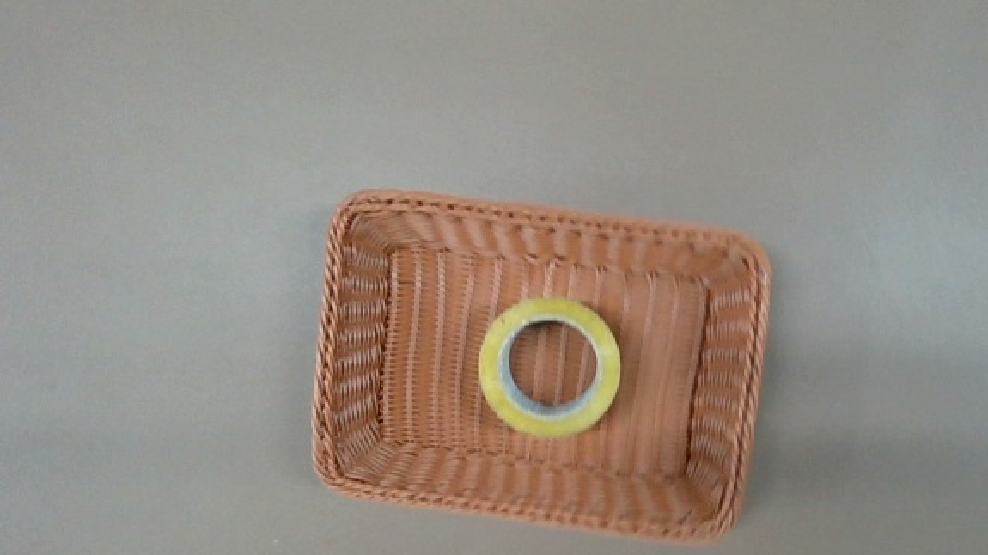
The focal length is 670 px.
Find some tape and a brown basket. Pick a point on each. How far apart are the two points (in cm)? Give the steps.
Tape: at (528, 416), depth ≈ 53.1 cm
Brown basket: at (421, 270), depth ≈ 57.4 cm
Offset across the image ≈ 15.4 cm
Depth offset = 57.4 - 53.1 = 4.3 cm
Total distance = sqrt(offset across the image^2 + depth offset^2) = sqrt(15.4^2 + 4.3^2) = 16.0 cm
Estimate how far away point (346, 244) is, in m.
0.526
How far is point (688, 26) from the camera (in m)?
0.552
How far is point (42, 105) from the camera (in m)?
0.578
